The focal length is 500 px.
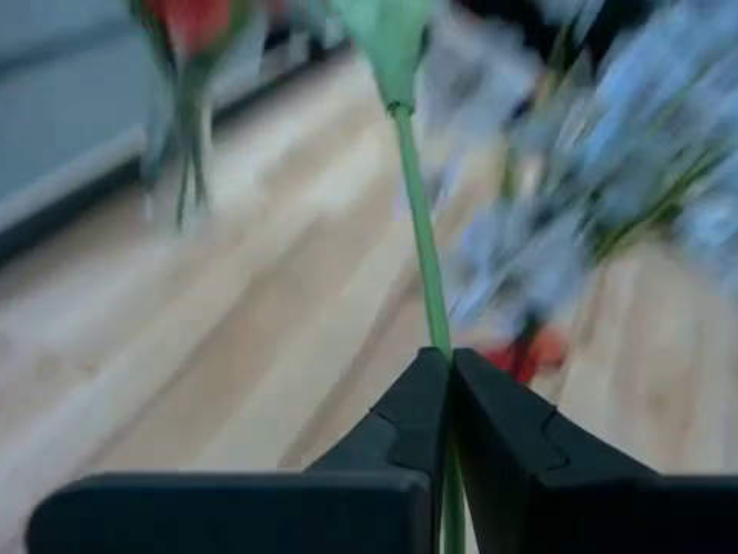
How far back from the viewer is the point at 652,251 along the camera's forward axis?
0.610 meters

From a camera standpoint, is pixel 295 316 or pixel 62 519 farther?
pixel 295 316

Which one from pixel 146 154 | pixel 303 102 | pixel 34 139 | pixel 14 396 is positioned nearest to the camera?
pixel 14 396

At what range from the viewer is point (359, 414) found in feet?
1.224

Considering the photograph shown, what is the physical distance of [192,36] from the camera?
0.292m

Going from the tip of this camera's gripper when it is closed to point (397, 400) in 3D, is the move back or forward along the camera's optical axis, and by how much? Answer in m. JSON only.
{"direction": "back", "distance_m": 0.030}

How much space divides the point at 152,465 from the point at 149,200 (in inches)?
7.83

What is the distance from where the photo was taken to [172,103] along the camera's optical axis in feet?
1.063

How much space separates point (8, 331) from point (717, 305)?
718mm

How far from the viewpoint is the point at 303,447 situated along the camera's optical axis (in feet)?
1.141

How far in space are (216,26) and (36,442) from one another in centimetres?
26.3

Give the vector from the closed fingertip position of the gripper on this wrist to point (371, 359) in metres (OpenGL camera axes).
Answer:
(-0.015, -0.046, -0.294)

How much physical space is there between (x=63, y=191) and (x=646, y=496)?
435 mm

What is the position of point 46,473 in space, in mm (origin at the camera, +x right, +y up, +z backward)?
(-185, -113, -296)

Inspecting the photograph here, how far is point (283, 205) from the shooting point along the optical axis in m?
0.461

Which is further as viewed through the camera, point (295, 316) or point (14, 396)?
point (295, 316)

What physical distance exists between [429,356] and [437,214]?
43.3 centimetres

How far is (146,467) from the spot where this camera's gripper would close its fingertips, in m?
0.273

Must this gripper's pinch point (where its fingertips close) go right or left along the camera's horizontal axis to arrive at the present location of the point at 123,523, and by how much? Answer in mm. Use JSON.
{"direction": "left", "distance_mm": 36}

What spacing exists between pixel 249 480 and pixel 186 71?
0.319m

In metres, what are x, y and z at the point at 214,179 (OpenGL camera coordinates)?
(-0.136, 0.087, -0.453)

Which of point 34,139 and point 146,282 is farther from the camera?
point 34,139

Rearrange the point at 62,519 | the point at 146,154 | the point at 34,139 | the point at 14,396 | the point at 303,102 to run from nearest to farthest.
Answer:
the point at 62,519, the point at 14,396, the point at 146,154, the point at 34,139, the point at 303,102

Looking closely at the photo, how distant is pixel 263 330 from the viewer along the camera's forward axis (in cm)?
38.7

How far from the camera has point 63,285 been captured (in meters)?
0.359

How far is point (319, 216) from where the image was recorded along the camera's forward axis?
46.8 cm

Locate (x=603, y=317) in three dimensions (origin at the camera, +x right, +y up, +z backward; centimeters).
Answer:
(25.1, -4.4, -51.4)
